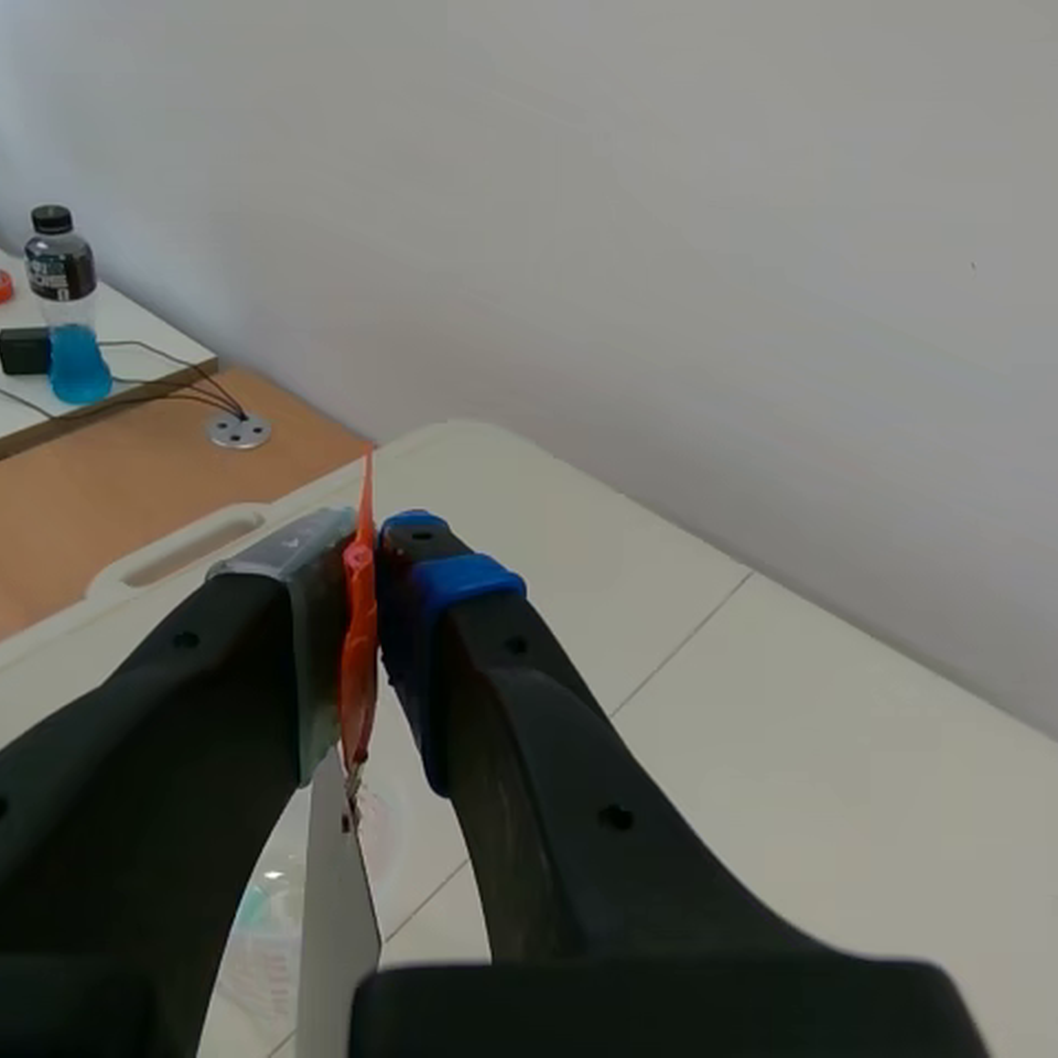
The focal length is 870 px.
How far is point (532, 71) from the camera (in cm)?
69.0
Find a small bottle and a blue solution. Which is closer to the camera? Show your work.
Small bottle: pixel (62, 276), depth ≈ 92.9 cm
Blue solution: pixel (82, 380), depth ≈ 102.8 cm
Depths: 92.9 < 102.8
Answer: small bottle
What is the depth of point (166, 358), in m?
1.122
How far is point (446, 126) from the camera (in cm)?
77.0
